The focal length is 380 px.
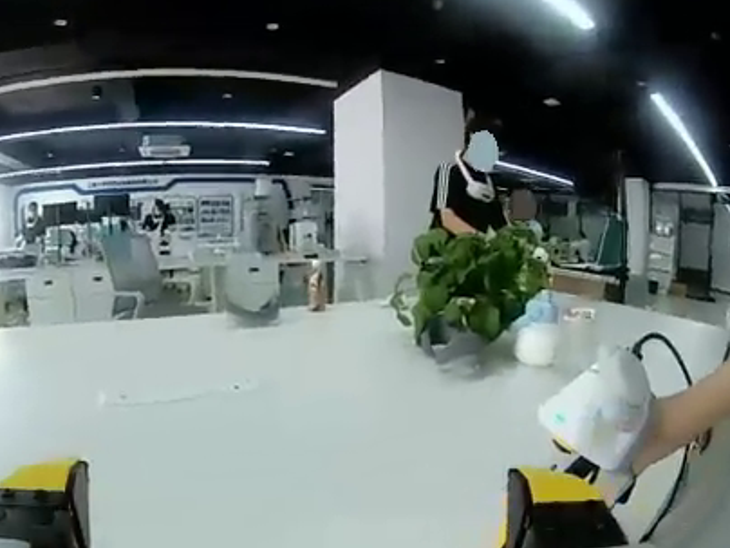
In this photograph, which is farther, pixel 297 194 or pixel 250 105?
pixel 297 194

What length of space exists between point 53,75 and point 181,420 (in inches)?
153.15

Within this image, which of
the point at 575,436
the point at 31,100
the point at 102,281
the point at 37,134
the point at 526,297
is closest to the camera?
the point at 575,436

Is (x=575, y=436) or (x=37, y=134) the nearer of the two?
(x=575, y=436)

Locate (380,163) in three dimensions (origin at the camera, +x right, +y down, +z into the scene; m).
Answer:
(0.143, -0.902, 3.057)

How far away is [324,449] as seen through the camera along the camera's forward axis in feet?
1.47

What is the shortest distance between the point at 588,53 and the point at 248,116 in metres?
3.95

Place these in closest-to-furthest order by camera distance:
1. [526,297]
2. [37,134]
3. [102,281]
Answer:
[526,297], [102,281], [37,134]

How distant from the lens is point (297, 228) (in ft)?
11.63

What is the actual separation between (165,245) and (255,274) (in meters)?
1.02

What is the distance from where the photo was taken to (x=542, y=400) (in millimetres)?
583

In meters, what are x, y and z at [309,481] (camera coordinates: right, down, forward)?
(-0.055, 0.233, 0.380)

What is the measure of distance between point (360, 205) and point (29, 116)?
4.19m

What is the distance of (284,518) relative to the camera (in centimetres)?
31.5

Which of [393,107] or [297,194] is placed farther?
[297,194]

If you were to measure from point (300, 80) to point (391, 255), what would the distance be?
2003 millimetres

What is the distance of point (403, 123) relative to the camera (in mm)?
3028

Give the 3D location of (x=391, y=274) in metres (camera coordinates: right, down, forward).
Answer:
(0.218, 0.001, 3.160)

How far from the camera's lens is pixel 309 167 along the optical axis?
5295 mm

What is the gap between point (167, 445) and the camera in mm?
409

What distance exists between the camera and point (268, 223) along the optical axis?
3.46 meters

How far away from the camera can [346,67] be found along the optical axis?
3.24 m

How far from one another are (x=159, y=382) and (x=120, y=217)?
15.481 ft
